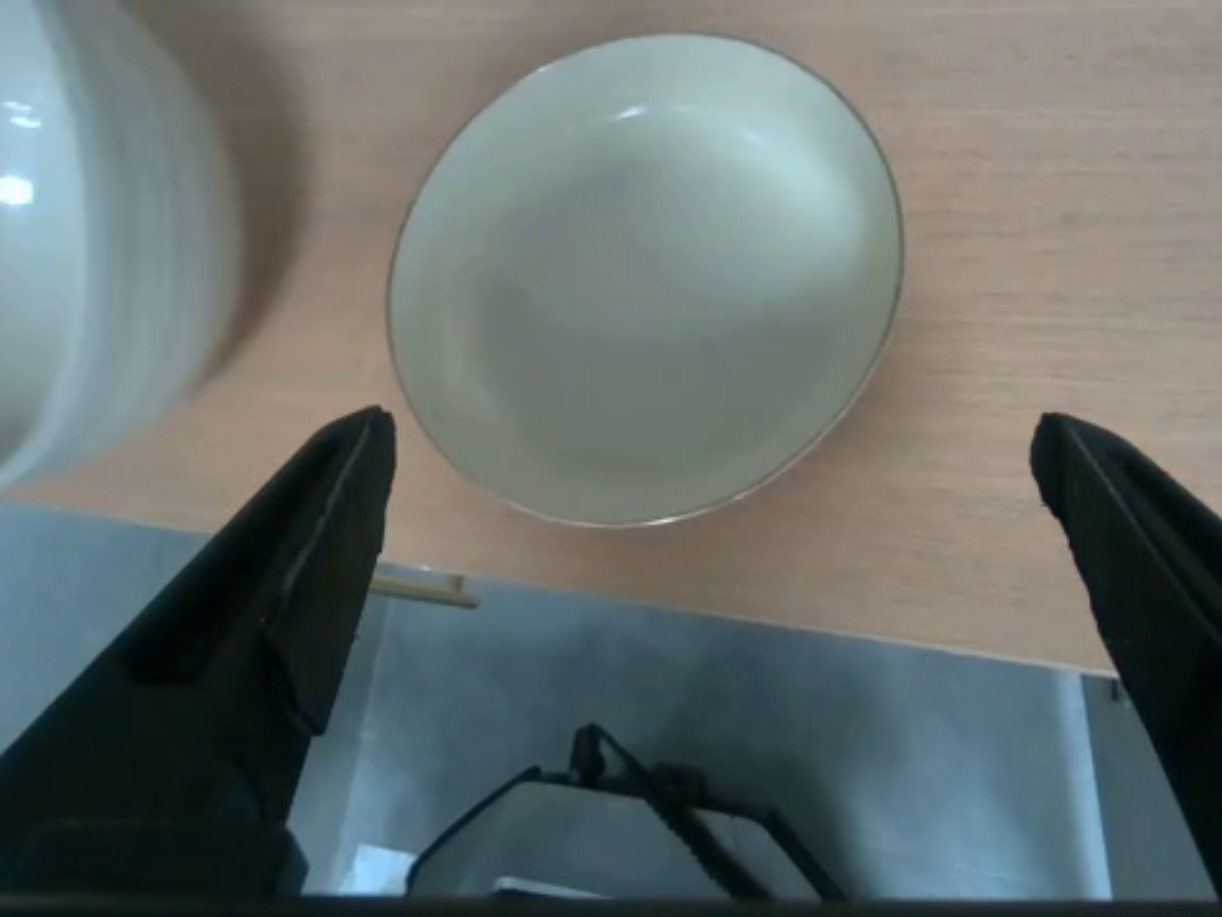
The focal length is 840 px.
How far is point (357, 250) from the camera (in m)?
0.285
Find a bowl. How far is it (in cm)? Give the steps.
Location: (642, 296)
Opposite edges: (390, 281), (899, 281)
Apparent size = 899 - 390 = 509 px
Real size ≈ 14.7 cm
Distance = focal length · real size / apparent size = 840 · 14.7 / 509 = 24.3 cm
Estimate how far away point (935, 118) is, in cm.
25.0
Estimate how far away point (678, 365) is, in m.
0.249
